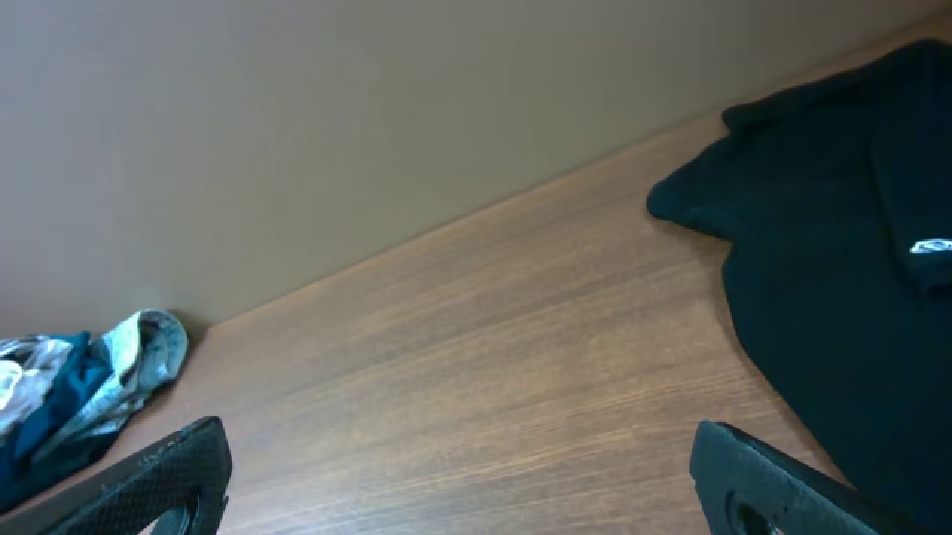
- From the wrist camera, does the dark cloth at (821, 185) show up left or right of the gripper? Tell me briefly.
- Right.
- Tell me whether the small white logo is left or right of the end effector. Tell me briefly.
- Right, no doubt.
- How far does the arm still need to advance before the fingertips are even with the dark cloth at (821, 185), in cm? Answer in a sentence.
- The dark cloth at (821, 185) is 27.9 centimeters ahead.
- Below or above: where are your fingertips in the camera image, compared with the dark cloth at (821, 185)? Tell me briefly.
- In the camera image, the fingertips are below the dark cloth at (821, 185).
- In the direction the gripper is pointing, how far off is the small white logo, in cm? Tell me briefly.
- Approx. 19.3 centimeters.
